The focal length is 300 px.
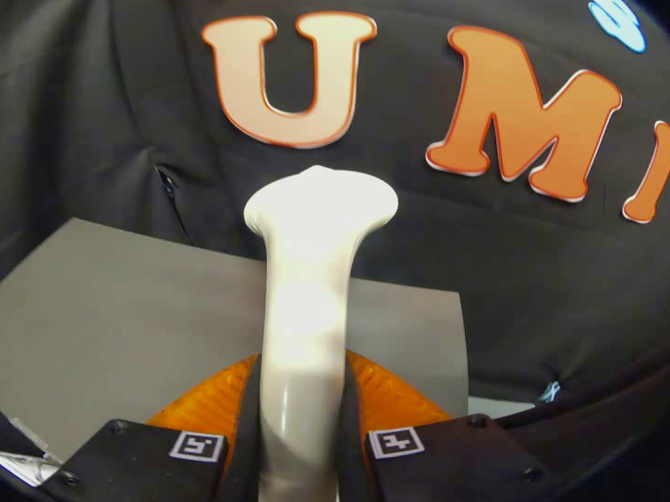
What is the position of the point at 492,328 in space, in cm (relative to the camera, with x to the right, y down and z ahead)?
(41.4, 23.4, 69.3)

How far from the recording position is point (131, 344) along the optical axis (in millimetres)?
197

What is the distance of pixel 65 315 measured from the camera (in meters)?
0.20

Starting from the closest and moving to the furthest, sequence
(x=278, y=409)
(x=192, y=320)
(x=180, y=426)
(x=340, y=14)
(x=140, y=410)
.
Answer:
(x=180, y=426) < (x=278, y=409) < (x=140, y=410) < (x=192, y=320) < (x=340, y=14)

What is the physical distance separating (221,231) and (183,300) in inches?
22.39

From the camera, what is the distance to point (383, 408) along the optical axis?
0.317ft

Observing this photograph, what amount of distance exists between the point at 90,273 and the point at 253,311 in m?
0.20

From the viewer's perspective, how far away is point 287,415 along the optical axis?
0.318 ft

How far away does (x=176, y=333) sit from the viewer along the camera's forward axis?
21.4cm

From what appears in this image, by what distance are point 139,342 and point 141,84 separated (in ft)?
2.09

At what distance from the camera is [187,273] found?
0.27m

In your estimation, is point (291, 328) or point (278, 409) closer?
point (278, 409)

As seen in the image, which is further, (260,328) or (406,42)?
(406,42)

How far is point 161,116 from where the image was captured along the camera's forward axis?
0.53 meters

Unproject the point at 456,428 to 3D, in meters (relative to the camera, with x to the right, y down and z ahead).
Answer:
(0.039, 0.062, 0.071)

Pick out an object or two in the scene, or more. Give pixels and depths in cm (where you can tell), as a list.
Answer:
- flat grey cloth (108,328): 20.4 cm
- white garment steamer (305,307): 13.0 cm
- black cloth wall (52,106)
- white scrap (18,460)

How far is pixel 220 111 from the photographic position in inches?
19.94

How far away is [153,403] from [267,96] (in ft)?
1.78
